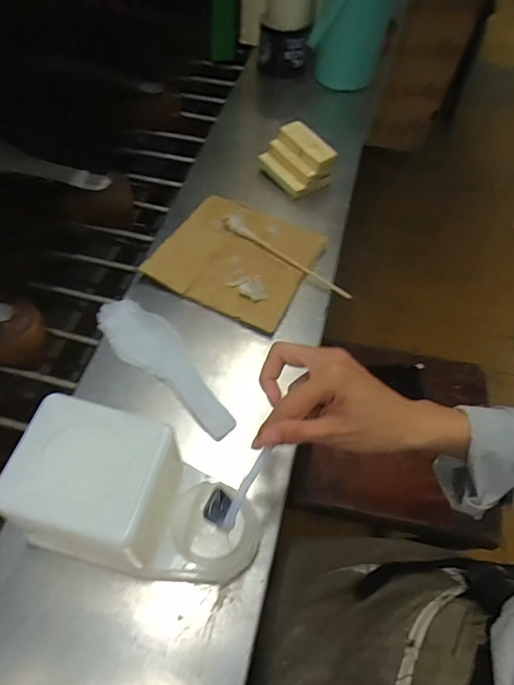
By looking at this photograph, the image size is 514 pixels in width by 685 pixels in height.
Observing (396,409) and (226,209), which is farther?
(226,209)

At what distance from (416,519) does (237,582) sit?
361 millimetres

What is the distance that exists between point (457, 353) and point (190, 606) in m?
1.470

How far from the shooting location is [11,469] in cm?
31.6

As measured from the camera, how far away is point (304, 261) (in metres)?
0.592

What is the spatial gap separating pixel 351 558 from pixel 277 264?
0.358 meters

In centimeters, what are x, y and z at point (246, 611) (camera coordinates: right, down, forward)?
(-0.8, 22.2, 36.5)

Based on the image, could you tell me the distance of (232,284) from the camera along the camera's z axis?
1.858ft

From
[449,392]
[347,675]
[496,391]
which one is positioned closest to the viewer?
[347,675]

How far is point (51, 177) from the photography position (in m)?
0.647

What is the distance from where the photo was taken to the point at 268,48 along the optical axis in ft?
2.772

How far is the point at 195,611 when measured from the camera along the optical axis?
362 mm

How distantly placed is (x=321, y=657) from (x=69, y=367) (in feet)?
2.069

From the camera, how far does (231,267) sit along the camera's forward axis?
587 millimetres

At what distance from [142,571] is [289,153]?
570 millimetres

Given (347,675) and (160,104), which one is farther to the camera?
(160,104)

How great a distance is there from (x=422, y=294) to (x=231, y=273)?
4.496ft

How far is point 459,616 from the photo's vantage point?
373mm

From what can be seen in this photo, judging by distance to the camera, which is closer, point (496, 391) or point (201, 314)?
point (201, 314)

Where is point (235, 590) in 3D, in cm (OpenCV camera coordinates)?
(-1.8, 20.9, 37.4)

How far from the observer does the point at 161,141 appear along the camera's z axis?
852mm

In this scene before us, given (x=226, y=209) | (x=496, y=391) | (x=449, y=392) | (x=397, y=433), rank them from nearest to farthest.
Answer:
(x=397, y=433)
(x=226, y=209)
(x=449, y=392)
(x=496, y=391)

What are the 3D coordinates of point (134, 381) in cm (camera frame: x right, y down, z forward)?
(-13.0, 4.2, 48.3)
